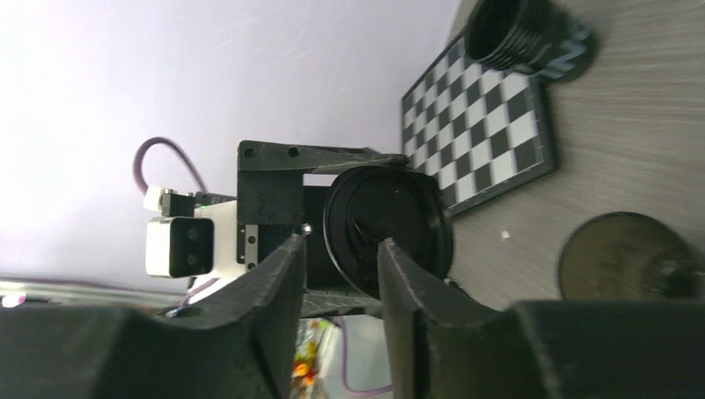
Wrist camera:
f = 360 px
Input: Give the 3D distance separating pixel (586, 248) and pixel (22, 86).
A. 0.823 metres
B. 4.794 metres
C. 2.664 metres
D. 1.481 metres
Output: A
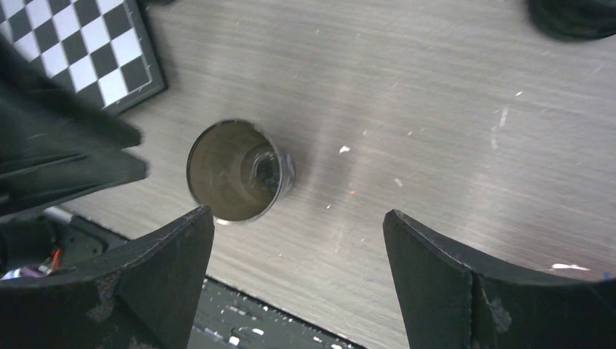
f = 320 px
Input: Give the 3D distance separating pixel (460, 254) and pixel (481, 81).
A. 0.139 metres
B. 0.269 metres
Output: B
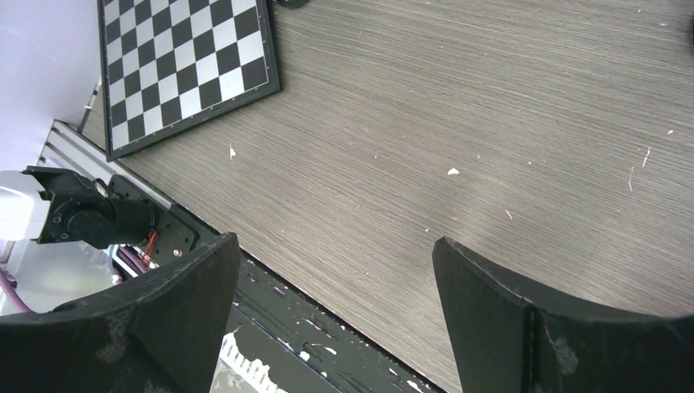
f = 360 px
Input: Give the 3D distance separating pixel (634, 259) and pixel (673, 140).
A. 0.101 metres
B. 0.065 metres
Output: A
